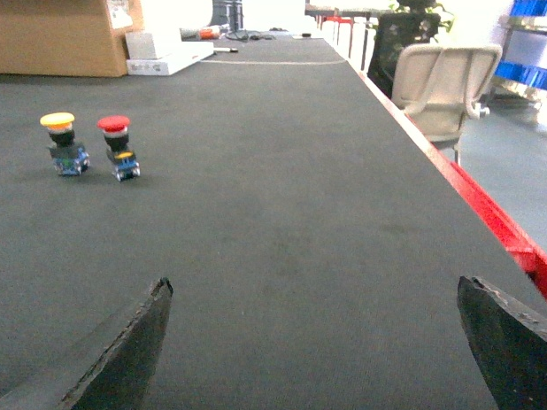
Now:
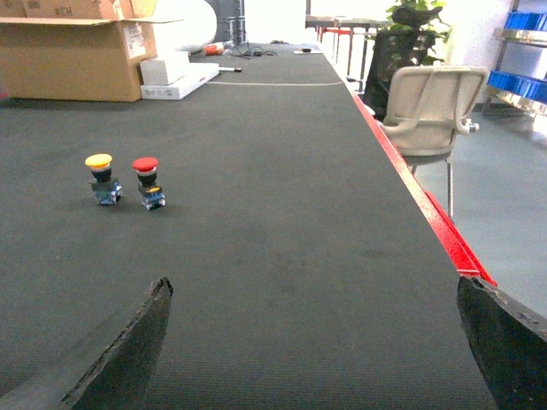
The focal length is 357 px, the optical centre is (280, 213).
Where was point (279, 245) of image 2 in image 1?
[277, 219]
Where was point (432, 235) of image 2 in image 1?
[466, 207]
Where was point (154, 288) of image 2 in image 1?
on the gripper
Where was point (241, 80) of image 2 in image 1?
[237, 59]
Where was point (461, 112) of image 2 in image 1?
[472, 95]
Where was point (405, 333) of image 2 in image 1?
[450, 328]
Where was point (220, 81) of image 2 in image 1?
[215, 60]
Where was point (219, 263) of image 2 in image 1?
[202, 240]
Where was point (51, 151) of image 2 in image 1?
[16, 122]
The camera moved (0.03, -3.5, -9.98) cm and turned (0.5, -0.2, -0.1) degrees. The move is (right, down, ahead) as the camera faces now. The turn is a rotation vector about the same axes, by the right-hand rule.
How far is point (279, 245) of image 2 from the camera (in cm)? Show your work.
Same point in image 1: (277, 219)
Lens distortion: small
Corrected for the turn = (277, 219) rotated by (-0.5, 0.2, 0.1) degrees = (278, 222)
Shift in y = 222 − 245 = -23 px
Pixels from centre = 222 − 213 = 9 px
Depth = (focal length × move down − pixels from centre × move ahead) / shift = (357 × (-3.5) − 9 × (-9.98)) / (-23) = (-1249.5 − (-89.82)) / (-23) = -1159.68 / (-23) = 50.4 cm
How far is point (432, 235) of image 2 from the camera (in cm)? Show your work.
Same point in image 1: (466, 207)
Lens distortion: small
Corrected for the turn = (466, 207) rotated by (-0.5, 0.2, 0.1) degrees = (468, 210)
Shift in x = 468 − 432 = 36 px
Pixels from centre = 468 − 280 = 188 px
Depth = (focal length × move right − pixels from centre × move ahead) / shift = (357 × 0.03 − 188 × (-9.98)) / 36 = (10.71 − (-1876.24)) / 36 = 1886.95 / 36 = 52.4 cm
